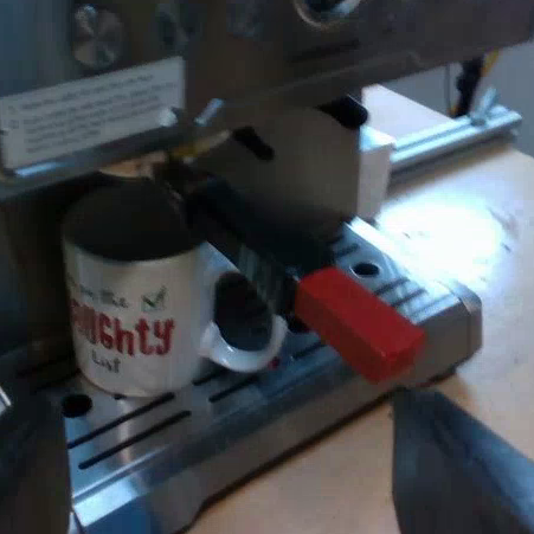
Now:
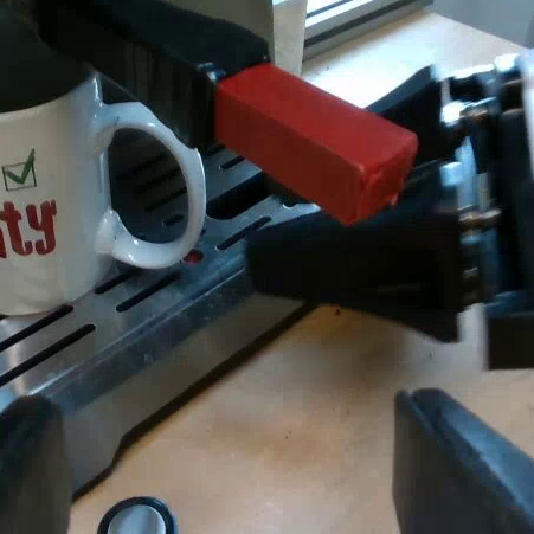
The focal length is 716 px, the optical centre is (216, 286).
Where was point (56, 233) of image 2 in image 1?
[171, 341]
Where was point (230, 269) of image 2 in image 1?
[300, 376]
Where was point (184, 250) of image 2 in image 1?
[266, 359]
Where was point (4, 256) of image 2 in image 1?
[132, 354]
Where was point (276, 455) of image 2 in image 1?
[323, 533]
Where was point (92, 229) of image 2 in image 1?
[198, 338]
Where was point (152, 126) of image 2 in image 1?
hidden
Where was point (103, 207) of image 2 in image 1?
[207, 322]
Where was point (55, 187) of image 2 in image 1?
[175, 310]
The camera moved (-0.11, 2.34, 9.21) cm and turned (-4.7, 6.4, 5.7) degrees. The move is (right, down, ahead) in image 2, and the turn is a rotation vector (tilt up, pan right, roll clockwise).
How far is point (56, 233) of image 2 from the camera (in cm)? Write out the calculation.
Match in image 1: (171, 341)
Lens distortion: small
Corrected for the turn = (171, 341) rotated by (4.7, -6.4, -5.7) degrees = (93, 291)
Shift in y = 291 − 233 = 58 px
Pixels from centre = 291 − 286 = 5 px
Depth = (focal length × move down − pixels from centre × move ahead) / shift = (716 × 2.34 − 5 × 9.21) / 58 = (1675.44 − 46.05) / 58 = 1629.39 / 58 = 28.1 cm
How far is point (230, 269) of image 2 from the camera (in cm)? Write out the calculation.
Match in image 1: (300, 376)
Lens distortion: small
Corrected for the turn = (300, 376) rotated by (4.7, -6.4, -5.7) degrees = (225, 312)
Shift in y = 312 − 269 = 43 px
Pixels from centre = 312 − 286 = 26 px
Depth = (focal length × move down − pixels from centre × move ahead) / shift = (716 × 2.34 − 26 × 9.21) / 43 = (1675.44 − 239.46) / 43 = 1435.98 / 43 = 33.4 cm
